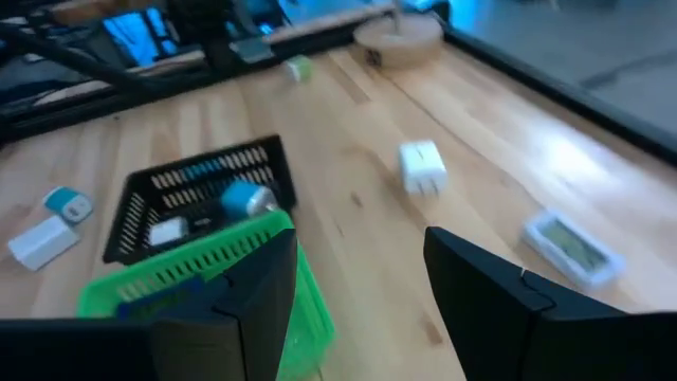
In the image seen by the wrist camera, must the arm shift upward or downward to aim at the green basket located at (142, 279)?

The answer is down.

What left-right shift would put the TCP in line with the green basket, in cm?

About 15.2 centimeters to the left.

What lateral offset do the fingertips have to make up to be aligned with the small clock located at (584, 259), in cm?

That's 16.9 centimeters to the right.

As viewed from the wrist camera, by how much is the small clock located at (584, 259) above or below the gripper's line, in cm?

Just 8.1 centimeters down.

